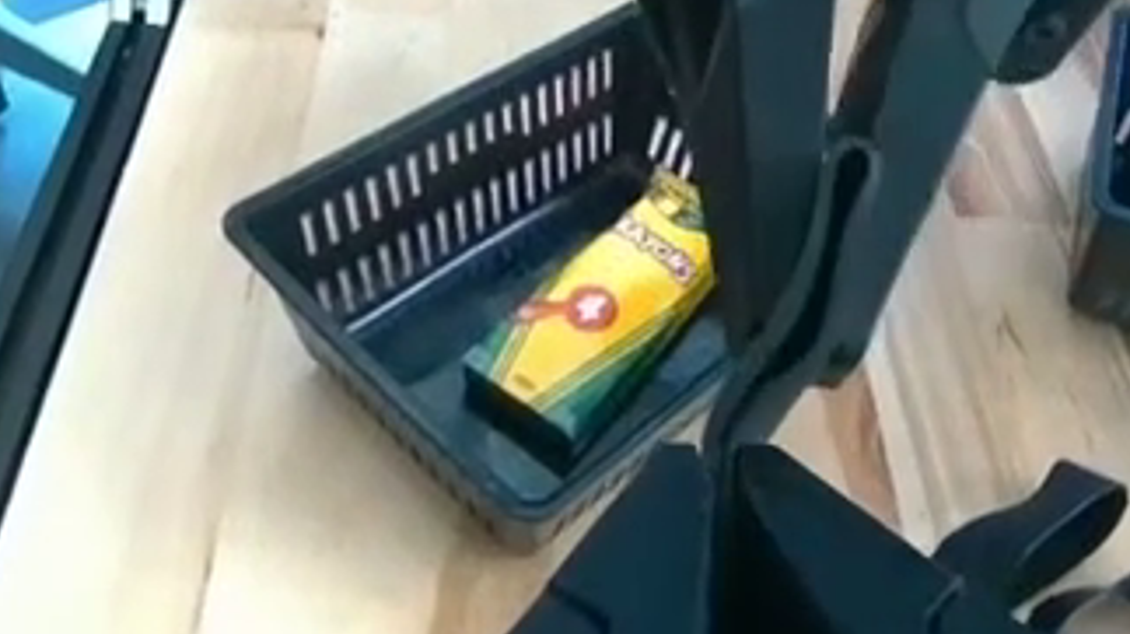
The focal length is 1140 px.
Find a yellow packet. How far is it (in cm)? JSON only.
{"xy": [554, 366], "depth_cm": 30.5}
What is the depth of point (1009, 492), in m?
0.318
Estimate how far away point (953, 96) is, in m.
0.127
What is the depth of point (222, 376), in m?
0.309
